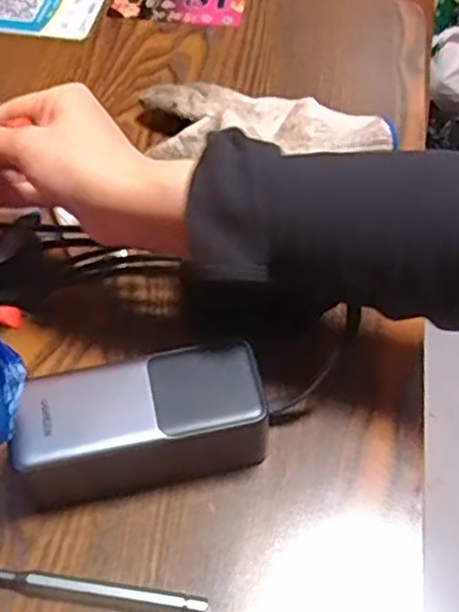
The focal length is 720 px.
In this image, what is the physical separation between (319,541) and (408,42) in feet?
2.427

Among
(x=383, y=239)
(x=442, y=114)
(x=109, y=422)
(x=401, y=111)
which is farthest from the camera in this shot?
(x=442, y=114)

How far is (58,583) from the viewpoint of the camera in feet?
1.156

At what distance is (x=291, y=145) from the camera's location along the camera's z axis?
0.500 metres

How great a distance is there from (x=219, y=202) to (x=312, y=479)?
161 millimetres

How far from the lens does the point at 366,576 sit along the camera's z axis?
3.419 ft

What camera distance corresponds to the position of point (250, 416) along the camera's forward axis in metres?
0.366

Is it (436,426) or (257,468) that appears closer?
(257,468)

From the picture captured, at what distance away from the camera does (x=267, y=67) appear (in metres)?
0.614

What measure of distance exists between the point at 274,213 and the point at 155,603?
196mm

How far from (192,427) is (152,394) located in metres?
0.027

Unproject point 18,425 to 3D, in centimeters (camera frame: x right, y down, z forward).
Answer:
(-10.4, 5.9, 35.9)

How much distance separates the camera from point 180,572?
1.184 feet

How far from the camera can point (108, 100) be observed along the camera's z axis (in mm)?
592

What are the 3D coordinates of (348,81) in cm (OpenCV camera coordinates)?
(9.8, -18.3, 60.2)

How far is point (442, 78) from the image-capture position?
4.748 feet

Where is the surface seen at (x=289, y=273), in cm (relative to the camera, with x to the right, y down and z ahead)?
(3.0, -1.6, 35.9)

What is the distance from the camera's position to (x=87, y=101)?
0.394m

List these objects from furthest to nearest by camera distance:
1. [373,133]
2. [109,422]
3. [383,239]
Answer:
[373,133] → [109,422] → [383,239]

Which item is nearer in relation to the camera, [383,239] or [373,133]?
[383,239]

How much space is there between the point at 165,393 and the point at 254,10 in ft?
1.369

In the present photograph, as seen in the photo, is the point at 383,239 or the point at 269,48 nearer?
the point at 383,239

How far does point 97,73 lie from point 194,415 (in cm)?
35.8
